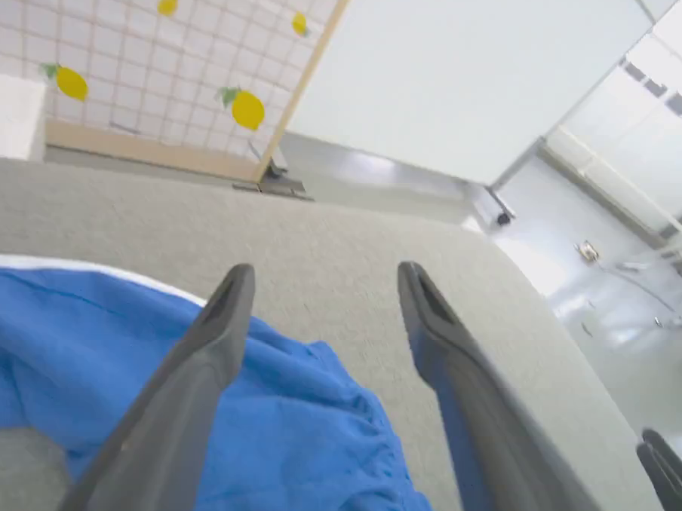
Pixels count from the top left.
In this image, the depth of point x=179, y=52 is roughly 65.3 cm.
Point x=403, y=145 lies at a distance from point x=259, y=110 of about 65.4 cm.
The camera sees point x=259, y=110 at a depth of 80.7 cm.
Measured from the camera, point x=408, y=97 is 115.3 cm away.
